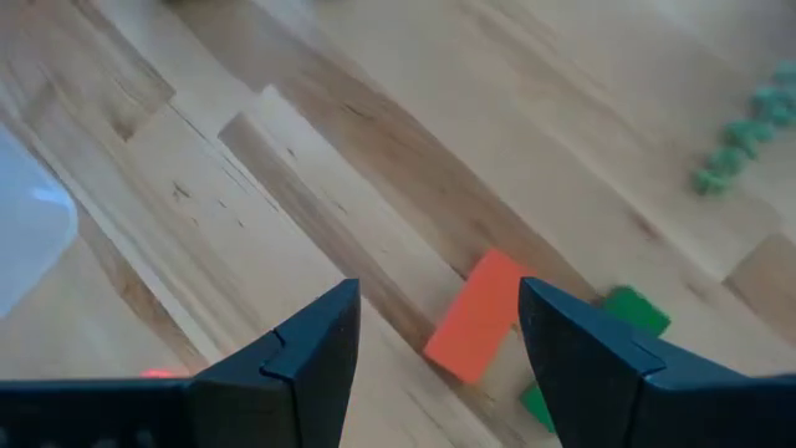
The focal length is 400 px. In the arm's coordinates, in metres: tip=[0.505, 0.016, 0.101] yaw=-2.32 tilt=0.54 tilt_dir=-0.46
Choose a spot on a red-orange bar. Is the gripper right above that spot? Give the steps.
Red-orange bar: pixel (475, 315)
Going straight down, the gripper lands at: (459, 289)
Error right in the picture ≈ 0.007 m
Error up in the picture ≈ -0.012 m
Picture right, in the arm's axes = (cos(yaw), sin(yaw)) = (cos(-2.32), sin(-2.32)) = (-0.681, -0.732)
Picture up, in the arm's axes = (-sin(yaw), cos(yaw)) = (0.732, -0.681)
Move = error right × picture right + error up × picture up = 0.007 × (-0.681, -0.732) + (-0.012) × (0.732, -0.681) = (-0.014, 0.003) m
New position = tip + move = (0.505, 0.016) + (-0.014, 0.003) = (0.491, 0.019) m
Length of the move = √((-0.014)² + 0.003²) = 0.014 m
Lined up (within 0.02 m)? 0.014 < 0.02, so yes
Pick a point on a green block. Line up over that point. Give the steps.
Green block: pixel (634, 312)
Going straight down, the gripper lands at: (459, 289)
Error right in the picture ≈ 0.082 m
Error up in the picture ≈ -0.011 m
Picture right, in the arm's axes = (cos(yaw), sin(yaw)) = (cos(-2.32), sin(-2.32)) = (-0.681, -0.732)
Picture up, in the arm's axes = (-sin(yaw), cos(yaw)) = (0.732, -0.681)
Move = error right × picture right + error up × picture up = 0.082 × (-0.681, -0.732) + (-0.011) × (0.732, -0.681) = (-0.064, -0.053) m
New position = tip + move = (0.505, 0.016) + (-0.064, -0.053) = (0.441, -0.037) m
Length of the move = √((-0.064)² + (-0.053)²) = 0.083 m
Lined up to begin with (within 0.02 m)? 0.083 ≥ 0.02, so no
